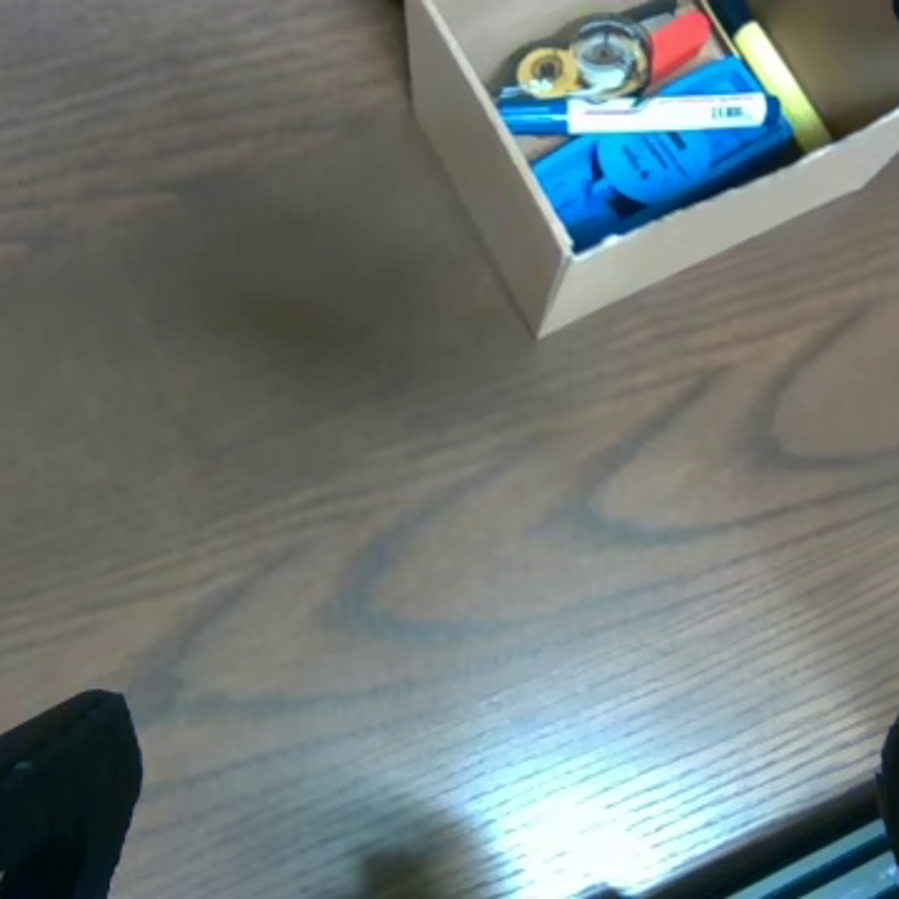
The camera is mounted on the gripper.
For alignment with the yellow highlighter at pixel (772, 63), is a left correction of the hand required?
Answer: Nope
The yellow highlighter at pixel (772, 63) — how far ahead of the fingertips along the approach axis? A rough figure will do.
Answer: 0.37 m
